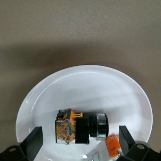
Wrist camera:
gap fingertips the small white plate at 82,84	56 millimeters
